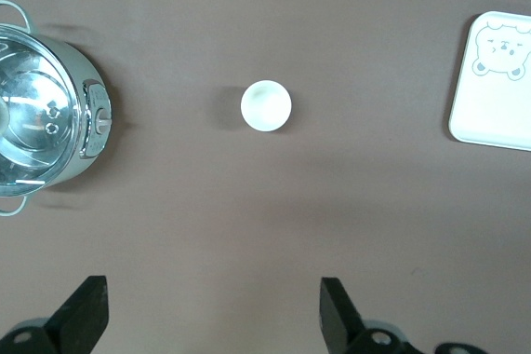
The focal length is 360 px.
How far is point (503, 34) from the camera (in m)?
0.61
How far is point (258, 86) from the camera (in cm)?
55.4
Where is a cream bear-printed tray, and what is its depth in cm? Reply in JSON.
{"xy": [495, 111], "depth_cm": 62.9}
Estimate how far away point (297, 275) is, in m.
0.68
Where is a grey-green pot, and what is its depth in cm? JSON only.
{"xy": [89, 119], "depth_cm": 52.7}
